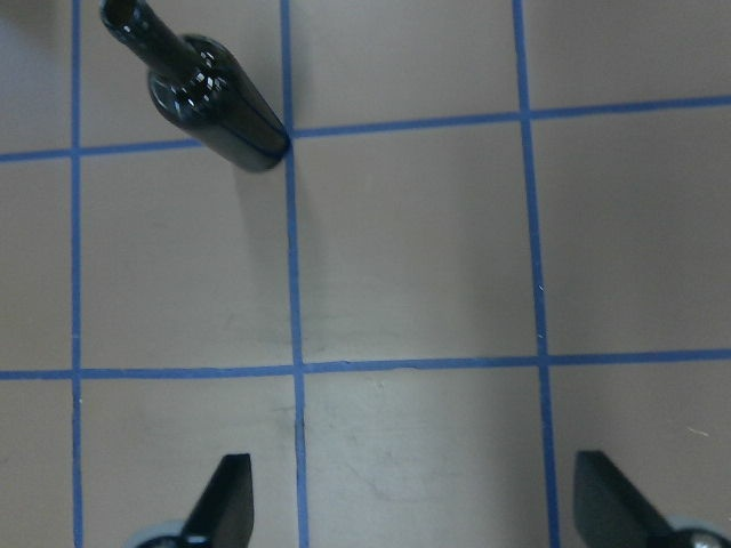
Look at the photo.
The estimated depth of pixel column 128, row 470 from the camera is 54.1 centimetres.
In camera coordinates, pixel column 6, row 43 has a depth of 56.8 centimetres.
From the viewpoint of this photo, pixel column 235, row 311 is 53.9 centimetres away.
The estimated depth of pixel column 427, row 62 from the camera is 52.9 centimetres.
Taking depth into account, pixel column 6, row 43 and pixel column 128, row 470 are 47.4 centimetres apart.
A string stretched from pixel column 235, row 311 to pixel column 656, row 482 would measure 43.7 centimetres.
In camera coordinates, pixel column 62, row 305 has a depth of 55.0 centimetres.
